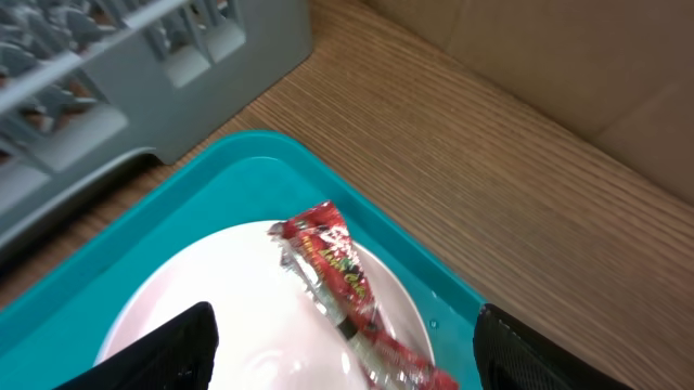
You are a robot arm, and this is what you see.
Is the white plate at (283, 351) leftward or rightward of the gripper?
left
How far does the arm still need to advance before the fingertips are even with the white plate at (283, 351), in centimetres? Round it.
Close to 8 centimetres.
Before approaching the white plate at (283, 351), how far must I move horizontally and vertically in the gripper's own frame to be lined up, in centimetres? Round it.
Shift 4 centimetres to the left and 11 centimetres down.
